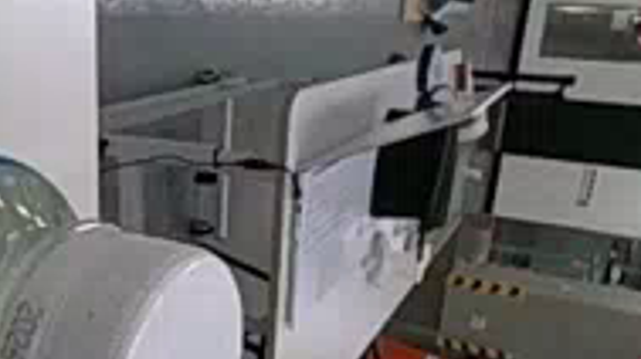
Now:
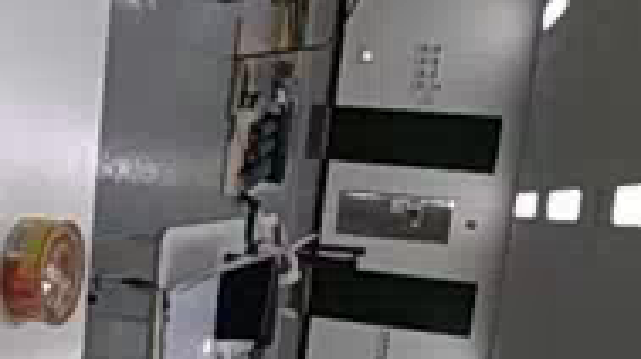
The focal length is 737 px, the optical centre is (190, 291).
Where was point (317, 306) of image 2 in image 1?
[510, 144]
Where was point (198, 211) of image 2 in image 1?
[371, 42]
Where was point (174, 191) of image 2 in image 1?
[336, 20]
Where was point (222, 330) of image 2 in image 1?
[379, 209]
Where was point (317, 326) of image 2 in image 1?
[509, 165]
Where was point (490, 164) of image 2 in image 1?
out of view
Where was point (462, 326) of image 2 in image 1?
out of view
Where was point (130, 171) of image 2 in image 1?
out of view
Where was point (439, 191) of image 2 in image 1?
out of view
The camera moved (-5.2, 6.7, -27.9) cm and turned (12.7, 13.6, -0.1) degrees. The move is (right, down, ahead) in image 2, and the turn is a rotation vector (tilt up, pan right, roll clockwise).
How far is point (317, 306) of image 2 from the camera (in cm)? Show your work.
In image 1: (510, 144)
Lens distortion: small
With the camera's turn undone = (510, 144) rotated by (-12.7, -13.6, 0.1) degrees = (314, 315)
Parallax in y = 315 - 306 = 9 px, too small to triangulate
Depth ≈ 883.1 cm
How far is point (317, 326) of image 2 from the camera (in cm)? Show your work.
In image 1: (509, 165)
Lens distortion: small
With the camera's turn undone = (509, 165) rotated by (-12.7, -13.6, 0.1) degrees = (314, 334)
Parallax in y = 334 - 326 = 8 px, too small to triangulate
Depth ≈ 887.1 cm
